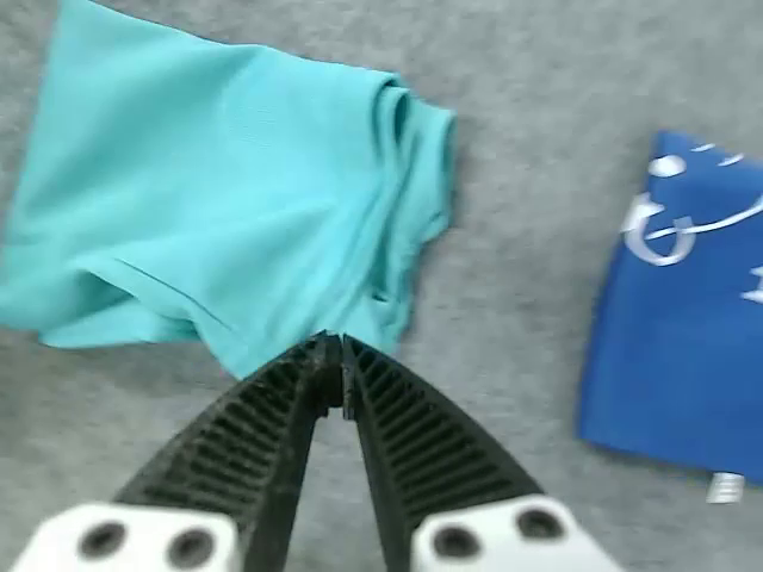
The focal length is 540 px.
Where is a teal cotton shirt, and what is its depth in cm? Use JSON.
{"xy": [242, 199], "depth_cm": 24.7}
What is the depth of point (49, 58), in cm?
23.8
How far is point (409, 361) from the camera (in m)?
0.256
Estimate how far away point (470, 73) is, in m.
0.266
